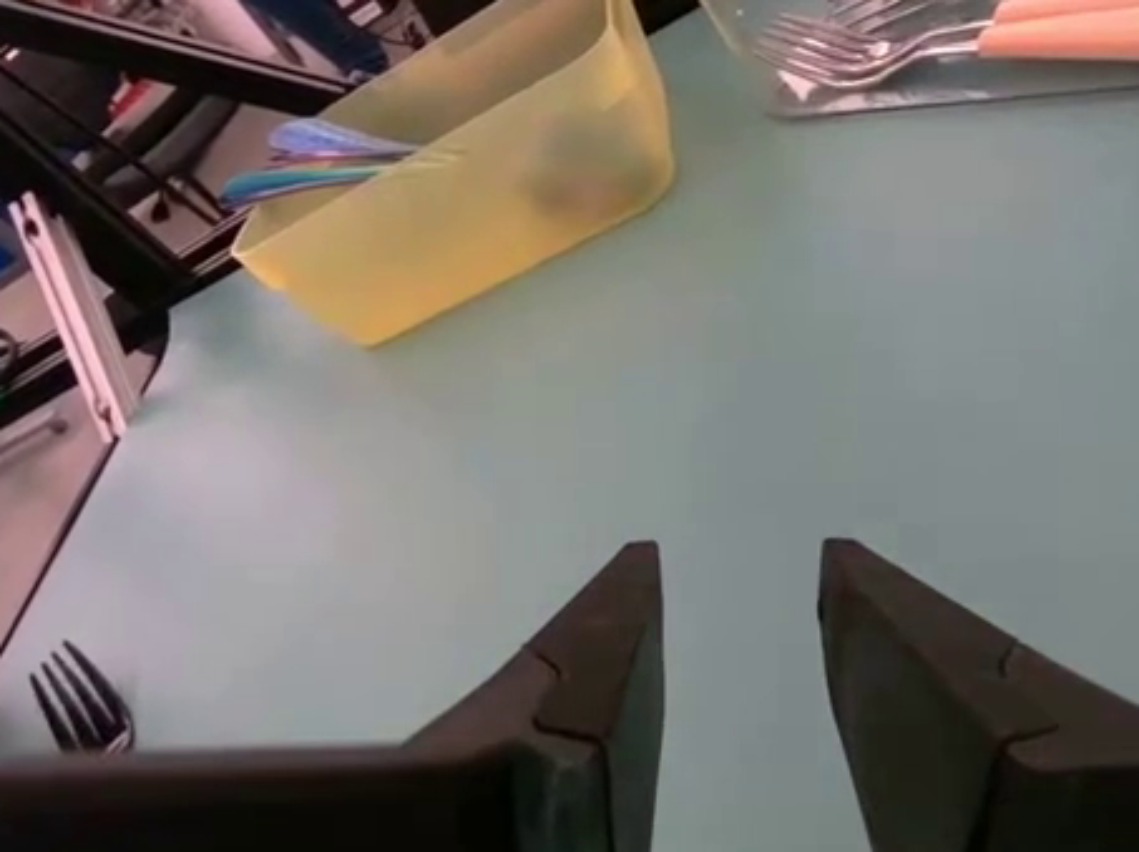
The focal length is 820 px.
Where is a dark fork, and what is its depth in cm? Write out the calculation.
Pixel: (84, 707)
Edges: (45, 721), (110, 688)
Size in pixels = sqrt((110 - 45)^2 + (721 - 688)^2) = 73 px
True size: about 2.7 cm
Depth = focal length * true size / size in pixels = 820 * 2.7 / 73 = 30.3 cm
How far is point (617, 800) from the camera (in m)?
0.064
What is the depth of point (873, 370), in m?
0.220
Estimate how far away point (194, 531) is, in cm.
34.6
